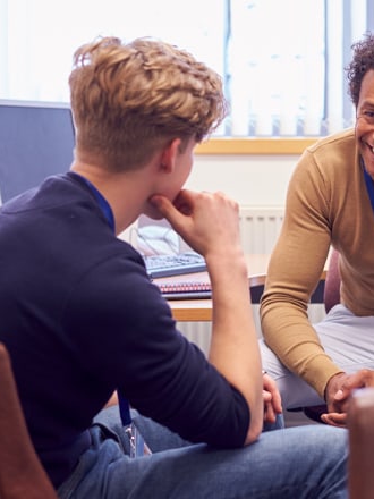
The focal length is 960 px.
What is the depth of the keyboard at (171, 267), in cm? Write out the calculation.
Endpoints: (146, 267), (204, 262)
True size: about 15.3 cm
Size in the image = sqrt((204 - 146)^2 + (267 - 262)^2) = 58 px
Distance from the camera = focal length * true size / size in the image = 960 * 15.3 / 58 = 253.2 cm
